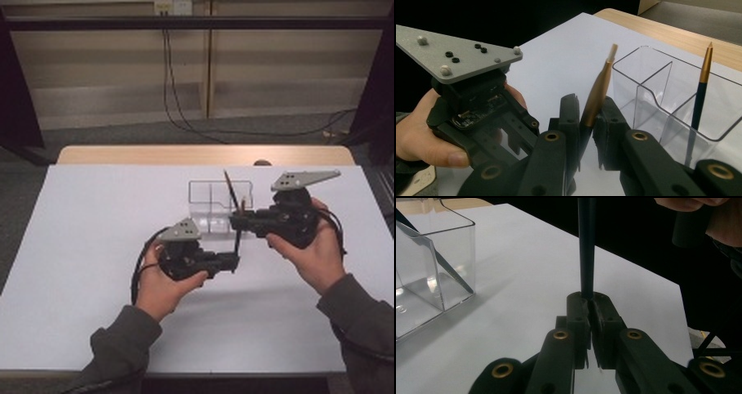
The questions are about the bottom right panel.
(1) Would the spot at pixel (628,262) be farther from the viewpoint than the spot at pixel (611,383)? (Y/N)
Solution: Y
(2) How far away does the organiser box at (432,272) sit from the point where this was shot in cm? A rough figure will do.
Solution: about 14 cm
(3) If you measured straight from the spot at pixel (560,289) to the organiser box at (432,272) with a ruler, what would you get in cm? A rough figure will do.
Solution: about 16 cm
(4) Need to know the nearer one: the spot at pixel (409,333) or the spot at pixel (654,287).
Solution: the spot at pixel (409,333)
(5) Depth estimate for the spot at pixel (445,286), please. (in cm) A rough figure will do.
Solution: about 16 cm
